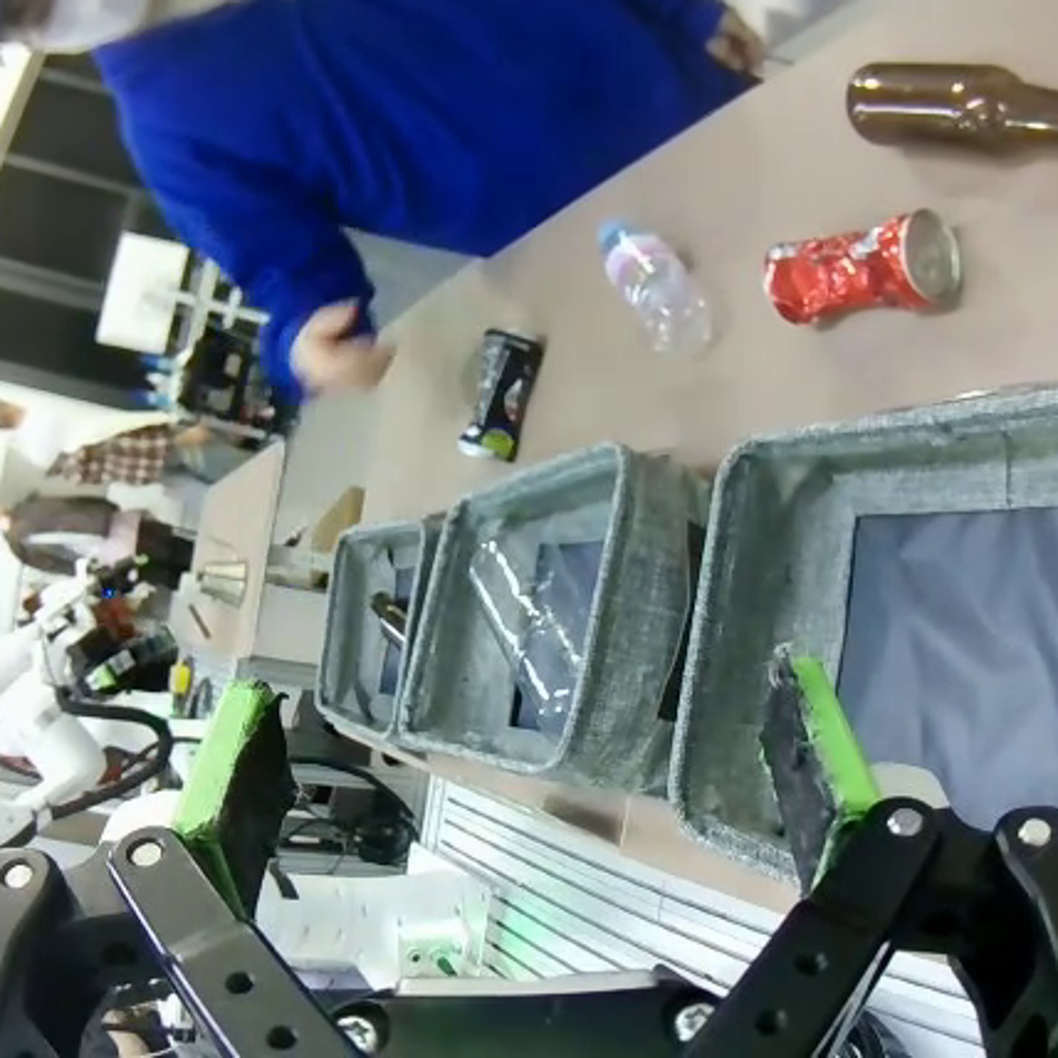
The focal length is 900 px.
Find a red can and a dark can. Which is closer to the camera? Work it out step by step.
Red can: at (863, 265), depth ≈ 47.5 cm
Dark can: at (503, 394), depth ≈ 88.5 cm
Comparison: 47.5 < 88.5
Answer: red can
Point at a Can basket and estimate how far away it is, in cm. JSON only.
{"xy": [945, 465], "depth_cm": 43.3}
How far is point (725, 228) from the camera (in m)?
0.67
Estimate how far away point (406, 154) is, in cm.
90.7
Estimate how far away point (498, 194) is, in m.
0.97
